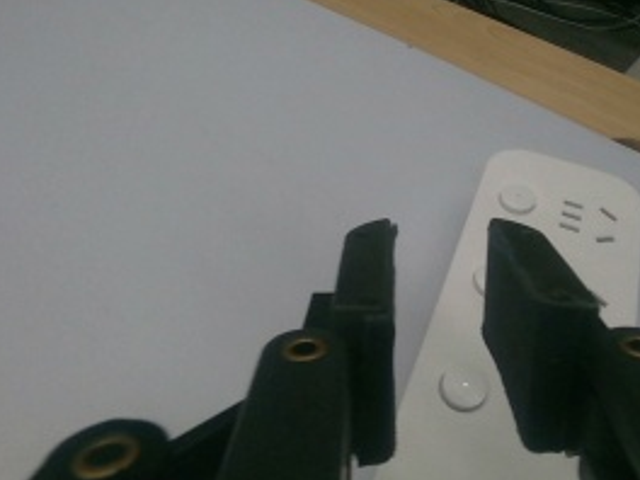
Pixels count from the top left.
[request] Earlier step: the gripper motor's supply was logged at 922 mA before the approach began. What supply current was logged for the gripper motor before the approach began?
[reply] The logged supply current was 922 mA.
[request] Work out how far the power strip located at [561, 214] is from the camera's viewpoint. Use a full sentence.
[reply] The power strip located at [561, 214] is at a depth of 20 cm.
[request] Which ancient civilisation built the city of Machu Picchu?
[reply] Machu Picchu was built by the Inca civilisation.
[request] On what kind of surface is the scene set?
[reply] A flat, pale grey surface
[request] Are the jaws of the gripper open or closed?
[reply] Open
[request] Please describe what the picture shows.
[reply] A dark robotic gripper is positioned above a white object with round buttons and slotted openings, which rests on a pale surface with a wooden edge.
